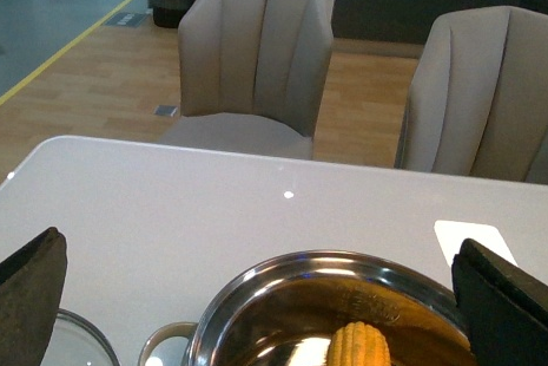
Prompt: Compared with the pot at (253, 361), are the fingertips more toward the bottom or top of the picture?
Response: top

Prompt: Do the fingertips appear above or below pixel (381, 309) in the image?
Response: above

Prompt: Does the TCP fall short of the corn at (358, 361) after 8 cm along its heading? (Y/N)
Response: Y

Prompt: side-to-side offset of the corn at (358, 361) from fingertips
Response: right by 9.4 cm

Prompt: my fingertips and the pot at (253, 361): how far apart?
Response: roughly 32.0 cm

